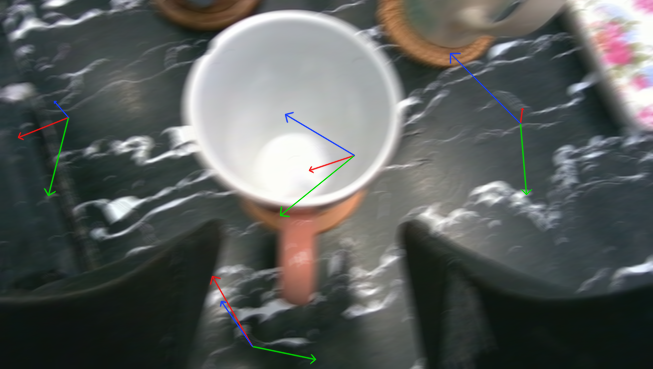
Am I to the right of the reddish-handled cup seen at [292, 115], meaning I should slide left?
yes
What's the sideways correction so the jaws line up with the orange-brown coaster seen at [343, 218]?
Something like 1.9 centimeters right.
